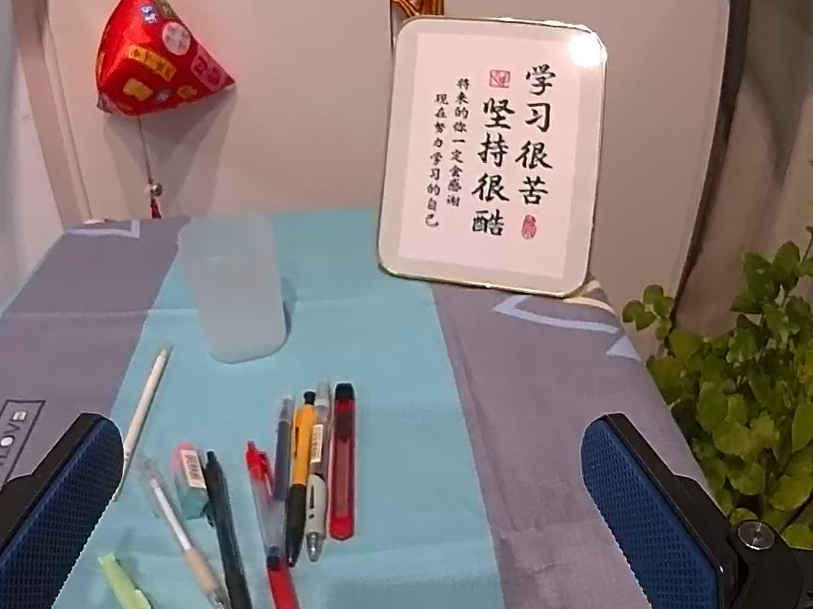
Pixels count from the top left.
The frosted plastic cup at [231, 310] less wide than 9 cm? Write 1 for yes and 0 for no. 1
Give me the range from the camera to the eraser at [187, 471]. 29.7 cm
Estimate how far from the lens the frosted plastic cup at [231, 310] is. 38.9 cm
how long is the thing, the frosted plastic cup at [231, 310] 11.1 cm
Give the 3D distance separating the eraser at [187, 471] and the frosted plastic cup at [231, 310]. 12.8 cm
